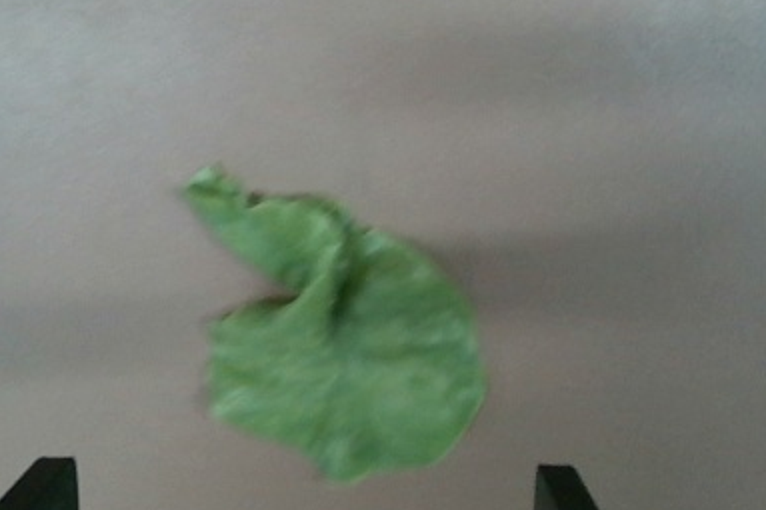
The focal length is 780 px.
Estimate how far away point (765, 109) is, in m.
0.315
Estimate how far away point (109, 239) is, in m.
0.312
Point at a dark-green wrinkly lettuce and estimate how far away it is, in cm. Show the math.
Pixel: (357, 371)
Opposite edges: (257, 434), (369, 229)
Size in the image = √((369 − 257)² + (434 − 229)²) = 234 px
True size ≈ 10.1 cm
Distance from the camera = focal length × true size ÷ size in the image = 780 × 10.1 ÷ 234 = 33.7 cm
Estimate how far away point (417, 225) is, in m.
0.318
